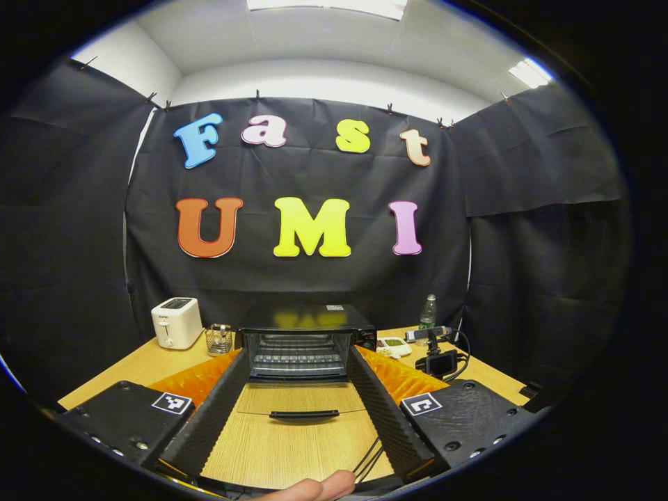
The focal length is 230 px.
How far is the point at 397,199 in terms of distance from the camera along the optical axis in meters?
1.013

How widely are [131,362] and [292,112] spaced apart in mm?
1352

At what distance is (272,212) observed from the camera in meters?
0.883

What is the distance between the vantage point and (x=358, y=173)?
987mm

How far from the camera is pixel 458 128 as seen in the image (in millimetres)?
1039

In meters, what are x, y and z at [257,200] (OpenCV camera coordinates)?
(-0.313, -0.244, 0.871)

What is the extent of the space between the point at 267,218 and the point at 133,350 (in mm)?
968

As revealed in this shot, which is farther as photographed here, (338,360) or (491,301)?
(491,301)

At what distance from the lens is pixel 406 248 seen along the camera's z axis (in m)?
0.998

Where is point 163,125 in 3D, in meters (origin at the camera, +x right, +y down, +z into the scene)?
(-0.837, -0.757, 0.708)

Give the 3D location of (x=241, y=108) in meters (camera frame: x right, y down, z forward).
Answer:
(-0.437, -0.835, 0.844)

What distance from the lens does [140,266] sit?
2.310 feet

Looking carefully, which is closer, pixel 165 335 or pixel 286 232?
pixel 165 335

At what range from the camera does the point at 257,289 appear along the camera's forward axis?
851 millimetres

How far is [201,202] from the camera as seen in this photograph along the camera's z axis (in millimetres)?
802

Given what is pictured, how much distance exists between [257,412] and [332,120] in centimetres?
131.6

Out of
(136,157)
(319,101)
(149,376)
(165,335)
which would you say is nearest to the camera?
(149,376)

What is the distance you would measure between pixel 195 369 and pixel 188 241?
2.894 ft

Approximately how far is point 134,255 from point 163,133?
709 millimetres

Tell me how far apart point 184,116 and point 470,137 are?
1.628 m

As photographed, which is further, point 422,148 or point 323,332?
point 422,148

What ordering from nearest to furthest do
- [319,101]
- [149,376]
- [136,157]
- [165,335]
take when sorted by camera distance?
[149,376] → [165,335] → [136,157] → [319,101]

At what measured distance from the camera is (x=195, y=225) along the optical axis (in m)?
0.794
